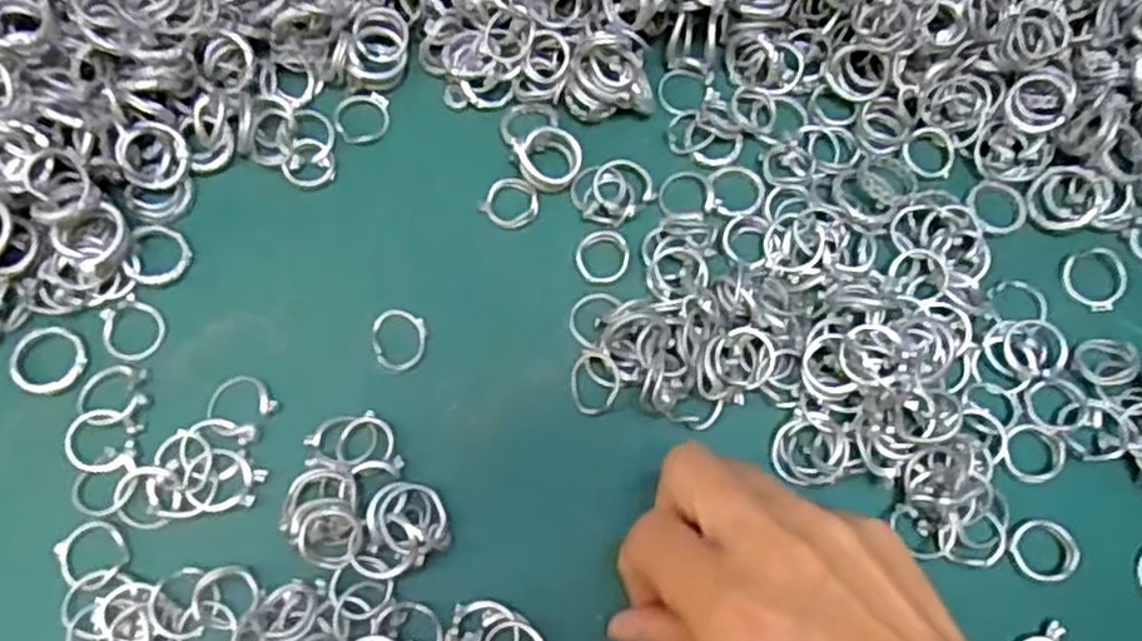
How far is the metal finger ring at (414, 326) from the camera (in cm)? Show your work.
Edges: (399, 308), (399, 372)
True size: about 2.3 cm
Size in the image = 372 - 308 = 64 px
Focal length: about 860 px
Depth = focal length * true size / size in the image = 860 * 2.3 / 64 = 30.9 cm
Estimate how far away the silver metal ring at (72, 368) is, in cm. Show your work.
Edges: (8, 361), (88, 361)
True size: about 2.8 cm
Size in the image = 88 - 8 = 80 px
Depth = focal length * true size / size in the image = 860 * 2.8 / 80 = 30.1 cm
